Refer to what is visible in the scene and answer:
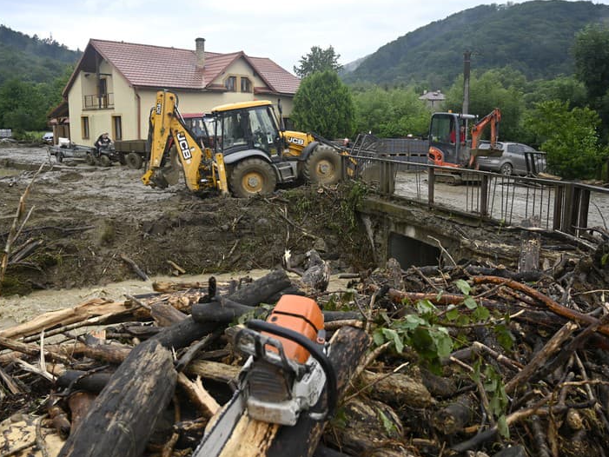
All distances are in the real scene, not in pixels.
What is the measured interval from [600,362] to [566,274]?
1.45 metres

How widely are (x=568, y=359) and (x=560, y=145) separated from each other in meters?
14.6

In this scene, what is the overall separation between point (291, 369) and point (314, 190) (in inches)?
475

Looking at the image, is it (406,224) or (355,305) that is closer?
(355,305)

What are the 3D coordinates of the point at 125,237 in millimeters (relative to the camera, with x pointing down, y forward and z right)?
(206, 12120, -4036)

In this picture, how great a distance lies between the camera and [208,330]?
140 inches

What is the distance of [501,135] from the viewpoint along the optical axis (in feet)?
113

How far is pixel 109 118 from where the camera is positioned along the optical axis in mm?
33460

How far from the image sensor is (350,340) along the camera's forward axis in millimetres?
3029

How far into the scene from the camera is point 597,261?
478 cm

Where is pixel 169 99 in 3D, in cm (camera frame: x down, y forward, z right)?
(-336, 1398, -350)

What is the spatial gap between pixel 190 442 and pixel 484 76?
1744 inches

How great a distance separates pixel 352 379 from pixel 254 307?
2.93 feet

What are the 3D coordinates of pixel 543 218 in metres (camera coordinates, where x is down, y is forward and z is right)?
(-0.18, 9.78, 4.40)

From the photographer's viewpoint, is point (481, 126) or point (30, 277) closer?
point (30, 277)

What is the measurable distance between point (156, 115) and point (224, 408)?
1290 cm

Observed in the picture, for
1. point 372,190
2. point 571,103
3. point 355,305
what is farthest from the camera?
point 571,103

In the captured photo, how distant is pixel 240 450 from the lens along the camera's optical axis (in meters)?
2.29

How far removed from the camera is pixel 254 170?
47.4ft

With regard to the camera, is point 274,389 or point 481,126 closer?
point 274,389

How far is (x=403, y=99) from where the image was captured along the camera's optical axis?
43.6m

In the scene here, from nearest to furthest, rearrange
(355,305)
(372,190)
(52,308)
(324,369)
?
(324,369) → (355,305) → (52,308) → (372,190)

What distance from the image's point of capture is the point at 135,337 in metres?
3.82
